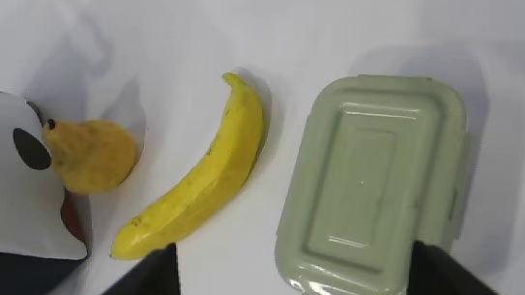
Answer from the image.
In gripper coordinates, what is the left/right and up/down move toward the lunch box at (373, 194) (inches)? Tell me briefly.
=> The gripper should go 2.0 inches right and 2.0 inches down.
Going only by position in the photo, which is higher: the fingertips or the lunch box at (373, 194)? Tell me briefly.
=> In the photo, the lunch box at (373, 194) appears higher than the fingertips.
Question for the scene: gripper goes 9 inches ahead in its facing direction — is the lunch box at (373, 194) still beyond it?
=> No
